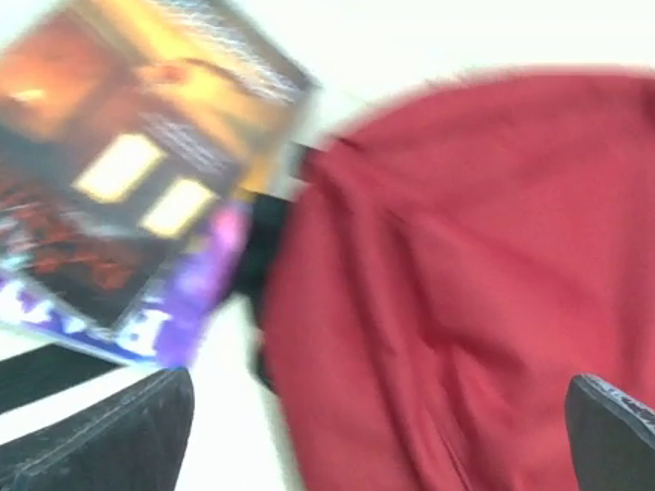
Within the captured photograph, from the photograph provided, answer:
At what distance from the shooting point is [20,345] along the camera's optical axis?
0.345m

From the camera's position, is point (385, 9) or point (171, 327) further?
point (385, 9)

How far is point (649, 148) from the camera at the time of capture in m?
0.414

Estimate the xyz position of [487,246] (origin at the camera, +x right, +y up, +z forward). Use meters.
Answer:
(0.093, 0.000, 0.365)

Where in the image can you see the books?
(104, 156)

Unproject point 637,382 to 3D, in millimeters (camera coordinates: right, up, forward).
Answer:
(176, -78, 345)

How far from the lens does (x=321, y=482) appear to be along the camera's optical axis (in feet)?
1.125

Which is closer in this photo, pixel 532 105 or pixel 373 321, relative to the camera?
pixel 373 321

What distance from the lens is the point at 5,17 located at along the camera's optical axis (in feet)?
1.296

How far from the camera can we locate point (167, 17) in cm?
38.4

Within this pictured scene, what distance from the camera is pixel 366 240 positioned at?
34.6 cm

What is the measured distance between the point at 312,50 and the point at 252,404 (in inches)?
9.45

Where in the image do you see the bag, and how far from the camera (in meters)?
[516, 321], 0.345 meters

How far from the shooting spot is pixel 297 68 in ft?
1.349

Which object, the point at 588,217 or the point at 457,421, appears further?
the point at 588,217

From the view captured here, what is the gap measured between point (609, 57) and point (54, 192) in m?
0.452

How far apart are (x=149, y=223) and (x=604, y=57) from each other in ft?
1.351

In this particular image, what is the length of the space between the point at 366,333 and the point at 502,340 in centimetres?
7.4

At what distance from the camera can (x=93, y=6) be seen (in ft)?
1.210
